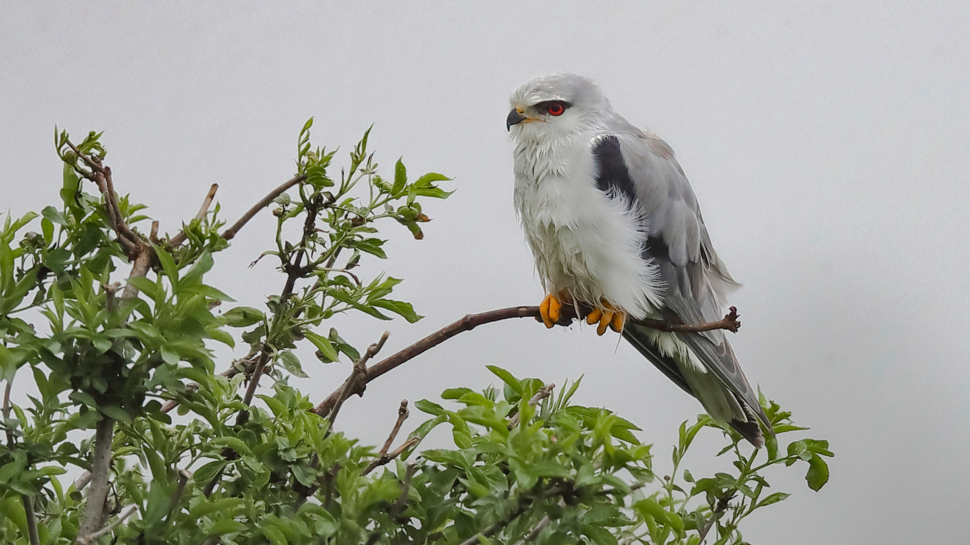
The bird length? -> Somewhere around 328 millimeters.
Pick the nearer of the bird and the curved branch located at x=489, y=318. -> The curved branch is in front.
